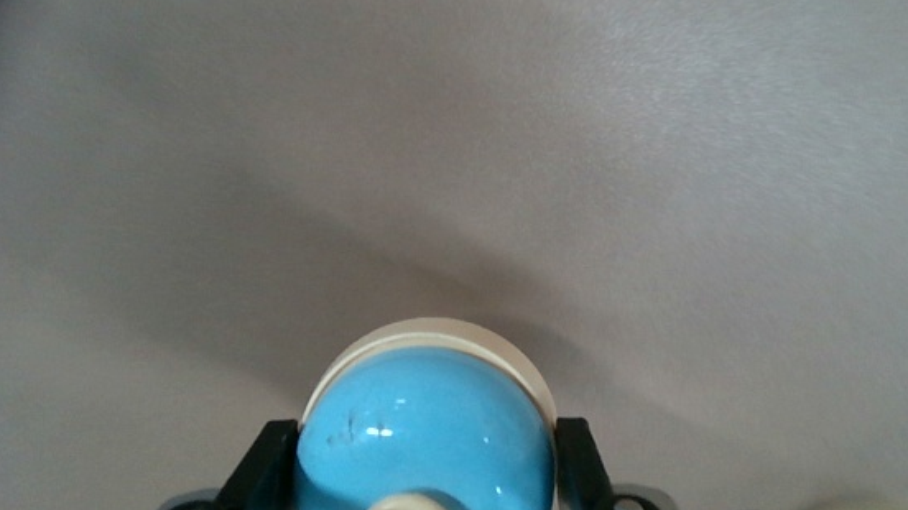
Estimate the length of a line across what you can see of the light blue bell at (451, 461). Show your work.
True size: about 5.5 cm
Endpoints: (296, 461), (555, 461)
Size in pixels = 555 - 296 = 259 px
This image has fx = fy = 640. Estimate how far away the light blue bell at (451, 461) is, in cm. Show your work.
Depth = focal length * true size / size in pixels = 640 * 5.5 / 259 = 13.6 cm
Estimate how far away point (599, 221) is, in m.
0.18
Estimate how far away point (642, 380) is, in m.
0.19
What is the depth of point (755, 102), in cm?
17.0
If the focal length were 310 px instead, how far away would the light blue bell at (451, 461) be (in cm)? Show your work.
Depth = focal length * true size / size in pixels = 310 * 5.5 / 259 = 6.6 cm
